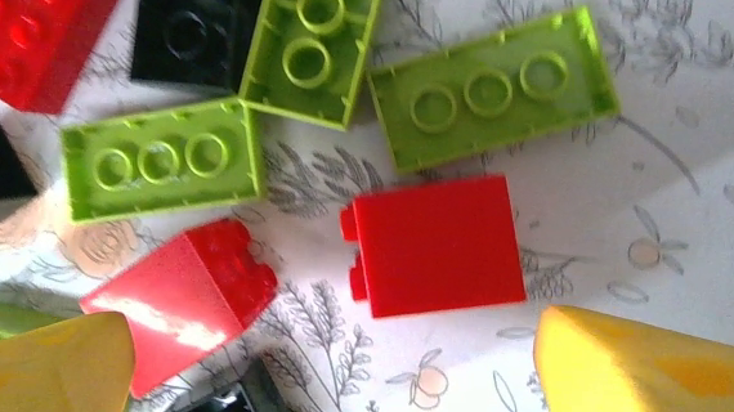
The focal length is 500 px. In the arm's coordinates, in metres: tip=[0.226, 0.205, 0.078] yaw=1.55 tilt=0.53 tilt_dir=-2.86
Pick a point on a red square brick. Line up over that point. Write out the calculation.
Red square brick: pixel (434, 245)
Spot straight below the gripper: (356, 291)
Gap right in the picture ≈ 0.020 m
Gap up in the picture ≈ 0.011 m
Picture right, in the arm's axes = (cos(yaw), sin(yaw)) = (cos(1.55), sin(1.55)) = (0.021, 1.000)
Picture up, in the arm's axes = (-sin(yaw), cos(yaw)) = (-1.000, 0.021)
Move = gap right × picture right + gap up × picture up = 0.020 × (0.021, 1.000) + 0.011 × (-1.000, 0.021) = (-0.011, 0.020) m
New position = tip + move = (0.226, 0.205) + (-0.011, 0.020) = (0.215, 0.225) m
Distance to move = √((-0.011)² + 0.020²) = 0.023 m
Lined up already (within 0.02 m)? 0.023 ≥ 0.02, so no
